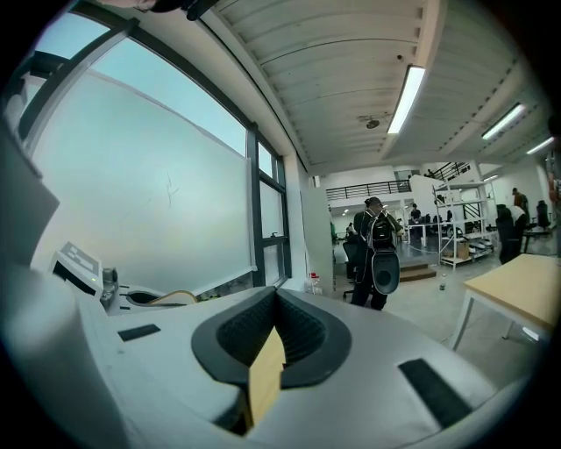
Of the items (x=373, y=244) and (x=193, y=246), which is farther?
(x=373, y=244)

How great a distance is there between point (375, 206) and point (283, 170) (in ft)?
5.150

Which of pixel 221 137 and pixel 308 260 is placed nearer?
pixel 221 137

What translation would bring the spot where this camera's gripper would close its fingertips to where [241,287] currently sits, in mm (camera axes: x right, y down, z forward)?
(-334, 556, 1079)

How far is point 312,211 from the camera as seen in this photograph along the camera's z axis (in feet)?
6.649

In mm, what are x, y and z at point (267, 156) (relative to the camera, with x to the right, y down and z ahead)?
(-149, -1107, 2023)

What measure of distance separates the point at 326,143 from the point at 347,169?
1.015 m

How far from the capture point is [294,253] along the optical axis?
81.87 inches

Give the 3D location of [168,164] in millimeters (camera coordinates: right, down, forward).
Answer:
(-648, -359, 623)

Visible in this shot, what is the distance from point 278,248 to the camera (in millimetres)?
2086

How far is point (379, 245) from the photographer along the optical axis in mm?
1245

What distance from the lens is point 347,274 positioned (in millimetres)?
1878

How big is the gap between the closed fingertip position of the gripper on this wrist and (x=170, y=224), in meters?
0.799

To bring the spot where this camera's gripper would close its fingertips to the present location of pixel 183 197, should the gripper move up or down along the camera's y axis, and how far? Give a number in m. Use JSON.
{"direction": "up", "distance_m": 0.219}

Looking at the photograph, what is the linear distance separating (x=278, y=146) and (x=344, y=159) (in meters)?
1.848

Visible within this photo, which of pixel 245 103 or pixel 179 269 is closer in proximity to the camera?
pixel 179 269

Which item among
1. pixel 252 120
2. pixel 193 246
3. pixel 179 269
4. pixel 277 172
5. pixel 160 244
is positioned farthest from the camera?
pixel 277 172

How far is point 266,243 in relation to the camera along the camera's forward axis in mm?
1553

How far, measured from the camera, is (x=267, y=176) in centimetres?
169.2

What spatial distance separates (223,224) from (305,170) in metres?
2.619

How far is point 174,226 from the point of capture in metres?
0.658

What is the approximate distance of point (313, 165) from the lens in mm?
3178

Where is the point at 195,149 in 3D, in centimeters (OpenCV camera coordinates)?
(-59.1, -54.0, 79.3)

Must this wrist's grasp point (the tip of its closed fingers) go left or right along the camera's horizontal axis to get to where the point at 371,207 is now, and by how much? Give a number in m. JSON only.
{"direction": "right", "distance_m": 1.207}

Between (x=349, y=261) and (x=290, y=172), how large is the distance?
178.5 centimetres

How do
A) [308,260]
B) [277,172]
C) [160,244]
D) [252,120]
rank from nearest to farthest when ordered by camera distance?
[160,244]
[252,120]
[308,260]
[277,172]

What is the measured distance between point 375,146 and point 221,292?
3.695m
